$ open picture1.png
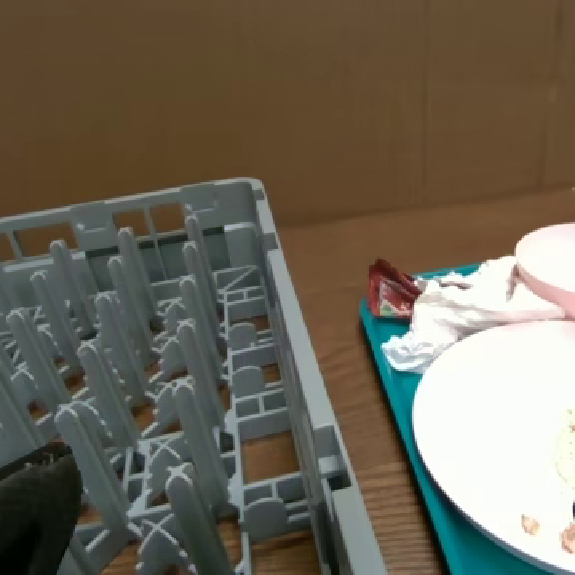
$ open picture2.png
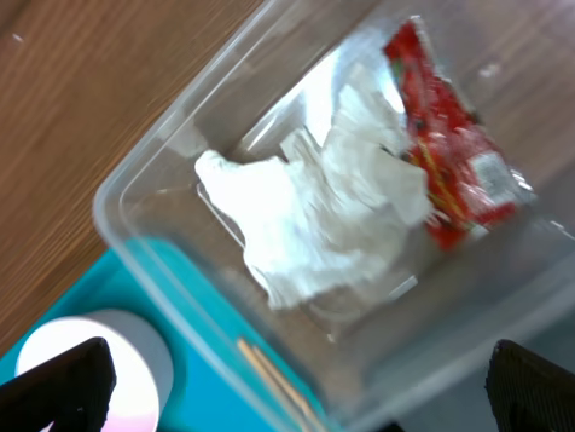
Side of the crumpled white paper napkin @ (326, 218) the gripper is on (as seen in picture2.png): left
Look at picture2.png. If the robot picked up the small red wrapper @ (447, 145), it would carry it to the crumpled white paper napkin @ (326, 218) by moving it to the left in the frame.
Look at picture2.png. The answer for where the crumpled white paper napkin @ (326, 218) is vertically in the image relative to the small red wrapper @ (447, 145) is down.
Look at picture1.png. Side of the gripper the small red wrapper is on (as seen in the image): right
